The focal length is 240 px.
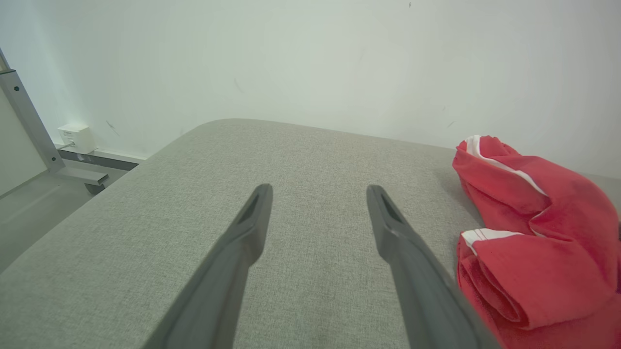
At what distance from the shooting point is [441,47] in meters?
0.53

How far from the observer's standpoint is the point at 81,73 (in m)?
0.69

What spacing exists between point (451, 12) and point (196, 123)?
72.0 centimetres

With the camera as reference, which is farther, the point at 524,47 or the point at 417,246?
the point at 524,47

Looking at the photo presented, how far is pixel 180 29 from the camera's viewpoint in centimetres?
58.9

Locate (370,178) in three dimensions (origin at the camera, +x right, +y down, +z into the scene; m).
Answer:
(0.083, -0.006, 0.320)

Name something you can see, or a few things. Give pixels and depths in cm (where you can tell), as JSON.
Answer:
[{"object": "metal frame leg", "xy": [28, 121]}, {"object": "garment", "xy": [538, 233], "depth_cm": 22.0}, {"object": "wall socket", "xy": [73, 136], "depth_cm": 77.6}]

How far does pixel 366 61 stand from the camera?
56.4 cm

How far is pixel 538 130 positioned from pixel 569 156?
13.4cm

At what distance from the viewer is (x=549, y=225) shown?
215 millimetres

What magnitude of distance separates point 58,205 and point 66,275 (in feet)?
2.53

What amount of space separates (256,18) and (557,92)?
750mm

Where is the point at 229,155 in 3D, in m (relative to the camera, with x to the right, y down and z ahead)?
(-0.123, -0.043, 0.359)

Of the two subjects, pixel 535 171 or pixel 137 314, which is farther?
pixel 535 171

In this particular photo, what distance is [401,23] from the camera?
51.5cm

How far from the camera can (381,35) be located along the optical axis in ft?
1.74

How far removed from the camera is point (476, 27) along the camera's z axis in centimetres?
49.5

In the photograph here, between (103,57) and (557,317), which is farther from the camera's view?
(103,57)
